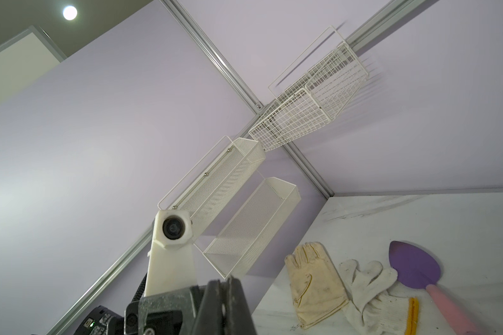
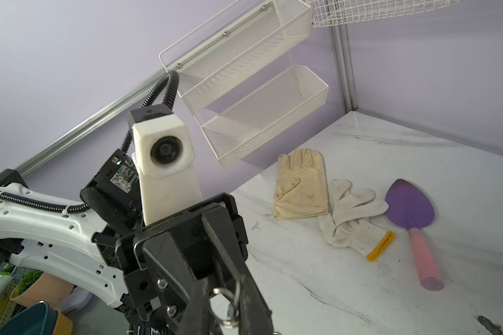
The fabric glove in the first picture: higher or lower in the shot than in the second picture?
lower

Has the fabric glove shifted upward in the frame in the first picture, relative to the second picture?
no

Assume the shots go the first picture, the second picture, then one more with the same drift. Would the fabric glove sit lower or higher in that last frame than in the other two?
higher

